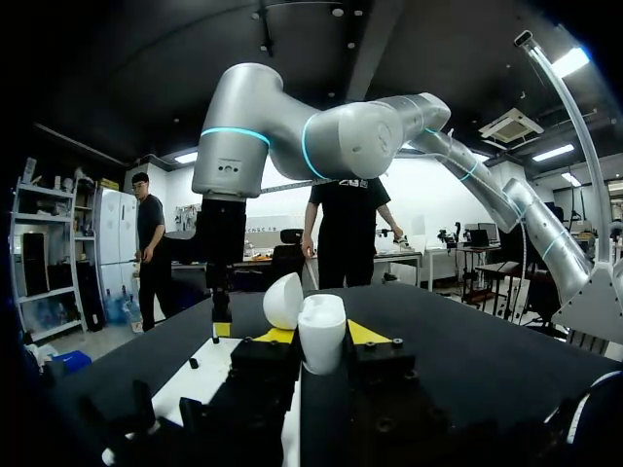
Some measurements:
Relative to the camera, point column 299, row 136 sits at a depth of 22 cm.
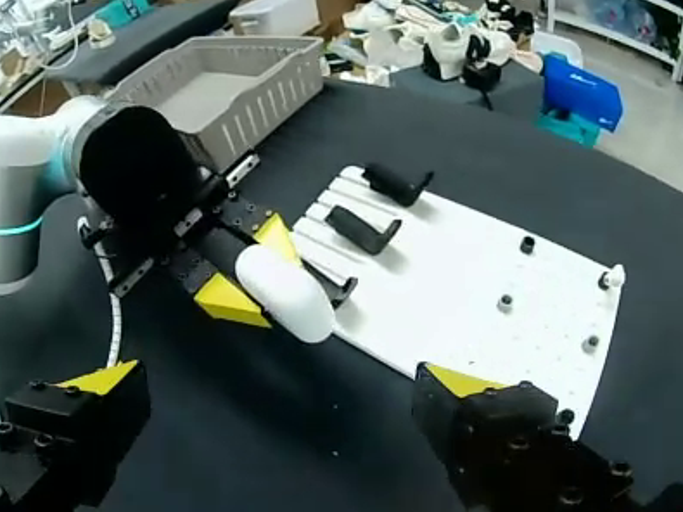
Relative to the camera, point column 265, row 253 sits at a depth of 17 cm.
